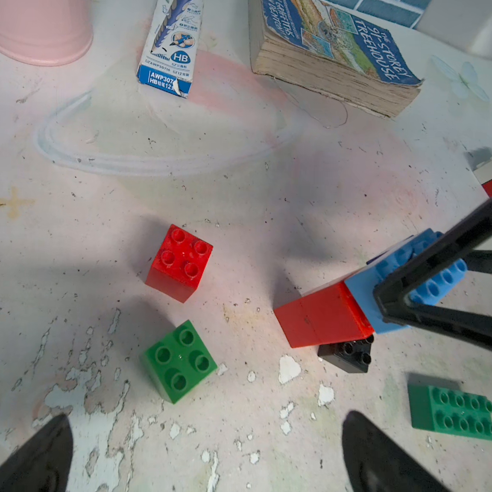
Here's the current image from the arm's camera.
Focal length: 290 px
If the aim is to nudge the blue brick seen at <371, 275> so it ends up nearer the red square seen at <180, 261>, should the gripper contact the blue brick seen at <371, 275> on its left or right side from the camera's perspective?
right
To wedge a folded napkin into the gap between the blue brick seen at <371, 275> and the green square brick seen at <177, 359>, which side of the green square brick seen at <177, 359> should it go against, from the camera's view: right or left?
right
